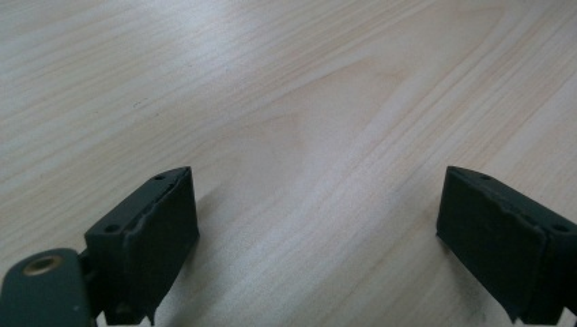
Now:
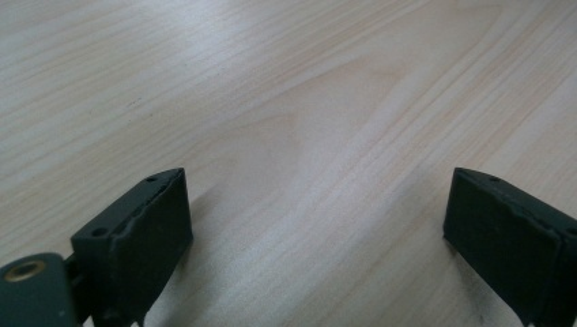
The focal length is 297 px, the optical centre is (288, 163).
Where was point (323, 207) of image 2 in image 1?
[327, 206]
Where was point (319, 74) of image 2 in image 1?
[322, 75]
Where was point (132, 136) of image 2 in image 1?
[139, 136]
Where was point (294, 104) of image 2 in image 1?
[298, 104]
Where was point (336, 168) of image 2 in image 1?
[340, 167]
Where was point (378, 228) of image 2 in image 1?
[382, 227]
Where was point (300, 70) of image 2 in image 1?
[304, 71]
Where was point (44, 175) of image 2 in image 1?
[52, 173]
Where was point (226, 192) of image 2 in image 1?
[231, 191]
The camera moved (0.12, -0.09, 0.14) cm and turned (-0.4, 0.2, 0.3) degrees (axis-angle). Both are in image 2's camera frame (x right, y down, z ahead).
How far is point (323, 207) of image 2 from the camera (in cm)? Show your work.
In image 1: (327, 206)
Lens distortion: small
Corrected for the turn = (327, 206) rotated by (0.4, -0.2, -0.3) degrees = (326, 204)
Parallax in x = 326 - 323 = 3 px, too small to triangulate
Depth by eye: about 10.6 cm
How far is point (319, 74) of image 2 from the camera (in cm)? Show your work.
In image 1: (322, 75)
Lens distortion: small
Corrected for the turn = (322, 75) rotated by (0.4, -0.2, -0.3) degrees = (321, 73)
Parallax in x = 321 - 319 = 2 px, too small to triangulate
Depth by eye: about 13.6 cm
